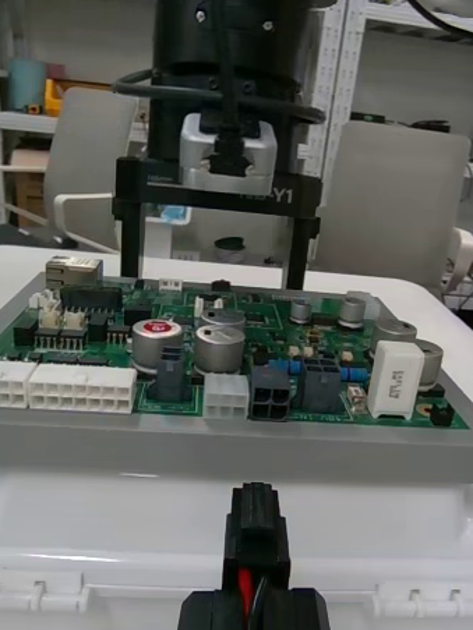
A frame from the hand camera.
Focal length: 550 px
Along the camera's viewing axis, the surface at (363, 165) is 1.89 meters out.
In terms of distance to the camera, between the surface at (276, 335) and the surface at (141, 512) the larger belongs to the surface at (276, 335).
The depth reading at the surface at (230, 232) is 2.82 meters.
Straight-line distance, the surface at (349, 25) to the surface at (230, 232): 1.06 meters.
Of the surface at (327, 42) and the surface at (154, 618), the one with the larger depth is the surface at (327, 42).
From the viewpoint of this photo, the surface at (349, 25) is 2.46 meters away.
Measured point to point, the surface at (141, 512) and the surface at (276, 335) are 0.10 meters apart.
